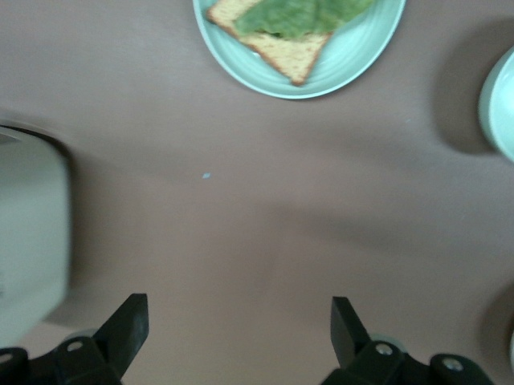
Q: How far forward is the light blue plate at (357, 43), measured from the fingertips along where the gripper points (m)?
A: 0.165 m
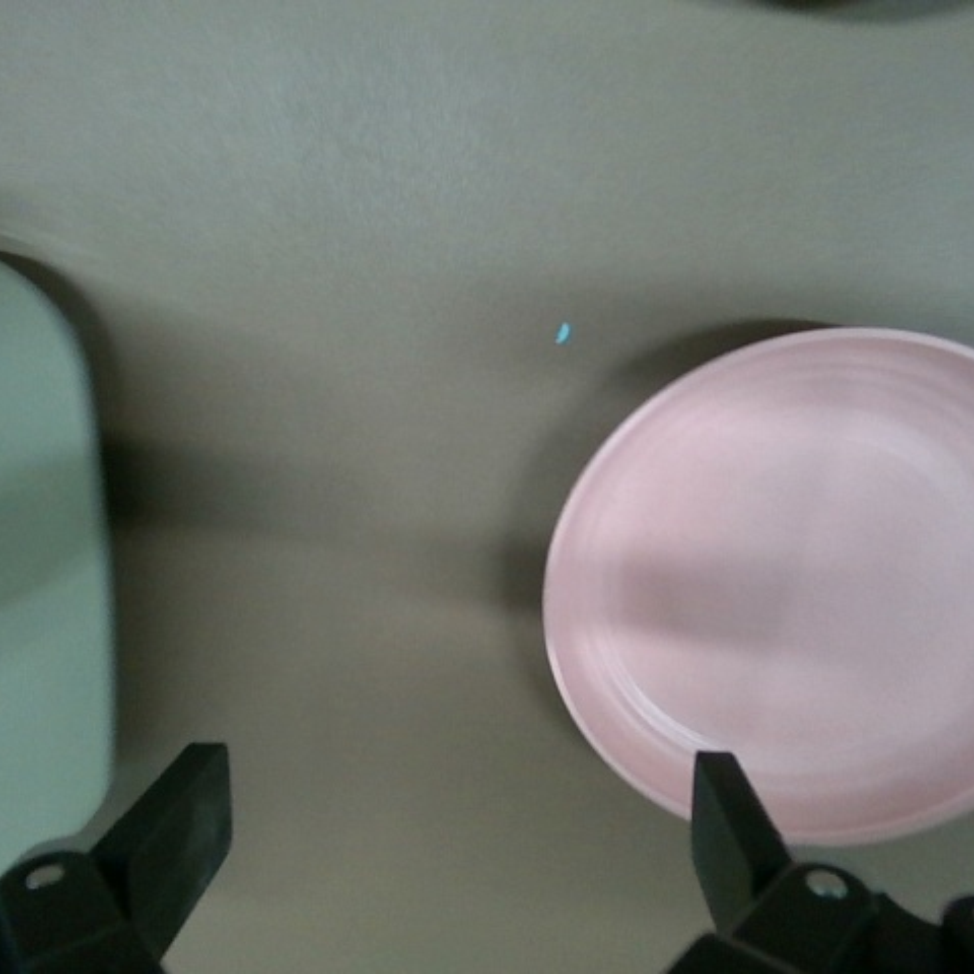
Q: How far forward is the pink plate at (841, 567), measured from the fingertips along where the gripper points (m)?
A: 0.131 m
